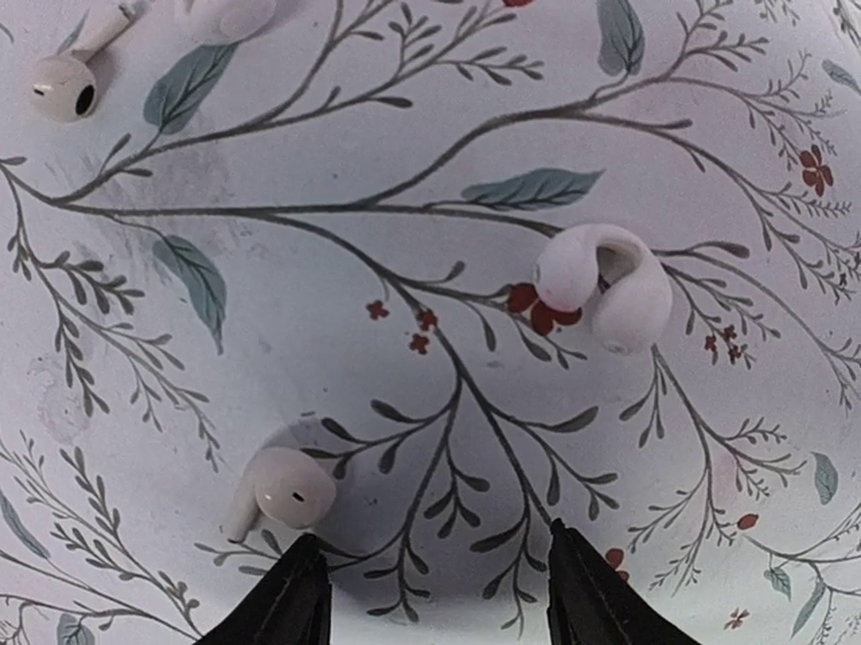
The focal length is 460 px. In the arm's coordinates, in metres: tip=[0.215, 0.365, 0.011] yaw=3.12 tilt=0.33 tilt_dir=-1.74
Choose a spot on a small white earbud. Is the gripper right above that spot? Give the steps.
Small white earbud: at (632, 315)
Where the gripper would land: (437, 548)
Gap right in the image ≈ 0.037 m
Gap up in the image ≈ 0.054 m
Image right, in the arm's axes = (cos(yaw), sin(yaw)) = (cos(3.12), sin(3.12)) = (-1.000, 0.022)
Image up, in the arm's axes = (-sin(yaw), cos(yaw)) = (-0.022, -1.000)
Move = gap right * image right + gap up * image up = 0.037 * (-1.000, 0.022) + 0.054 * (-0.022, -1.000) = (-0.038, -0.053) m
Goal = tip + move = (0.215, 0.365) + (-0.038, -0.053) = (0.177, 0.312) m
Distance to move = sqrt((-0.038)^2 + (-0.053)^2) = 0.065 m
Lined up (within 0.02 m)? 0.065 >= 0.02, so no
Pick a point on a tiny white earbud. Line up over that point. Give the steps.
Tiny white earbud: at (210, 20)
Where the gripper would land: (437, 548)
Gap right in the image ≈ -0.041 m
Gap up in the image ≈ 0.113 m
Image right, in the arm's axes = (cos(yaw), sin(yaw)) = (cos(3.12), sin(3.12)) = (-1.000, 0.022)
Image up, in the arm's axes = (-sin(yaw), cos(yaw)) = (-0.022, -1.000)
Move = gap right * image right + gap up * image up = -0.041 * (-1.000, 0.022) + 0.113 * (-0.022, -1.000) = (0.039, -0.114) m
Goal = tip + move = (0.215, 0.365) + (0.039, -0.114) = (0.254, 0.251) m
Distance to move = sqrt(0.039^2 + (-0.114)^2) = 0.120 m
Lined up already (within 0.02 m)? 0.120 >= 0.02, so no
